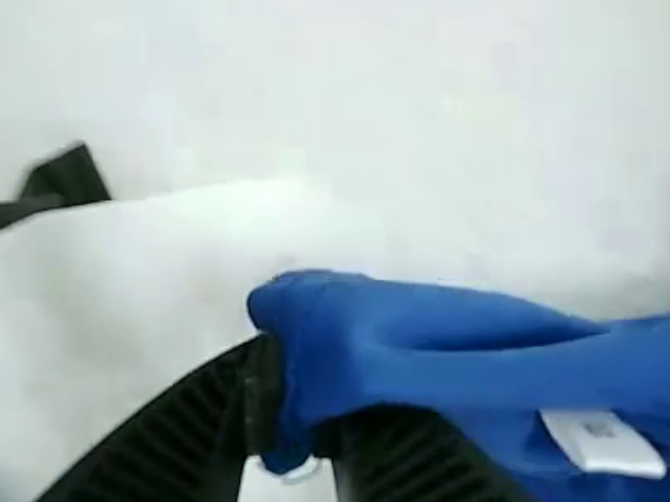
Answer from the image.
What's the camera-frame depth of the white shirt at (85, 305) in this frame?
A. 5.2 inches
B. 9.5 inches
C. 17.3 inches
B
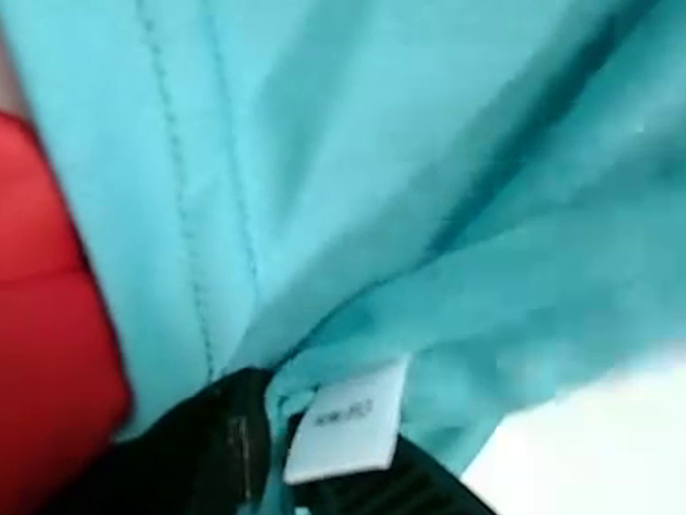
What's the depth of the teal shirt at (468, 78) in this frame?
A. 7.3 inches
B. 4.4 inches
B
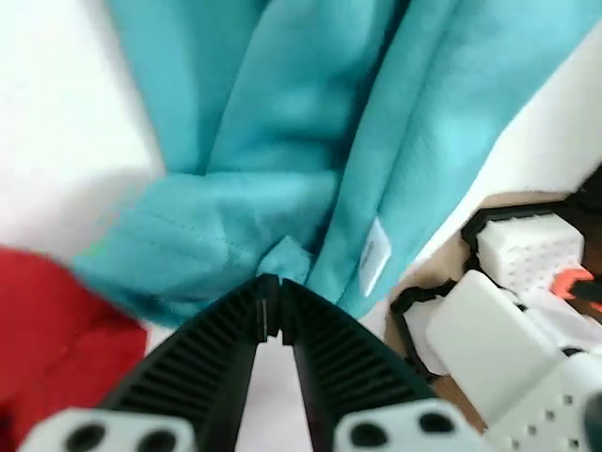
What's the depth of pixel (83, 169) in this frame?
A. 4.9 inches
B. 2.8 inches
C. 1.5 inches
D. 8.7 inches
A
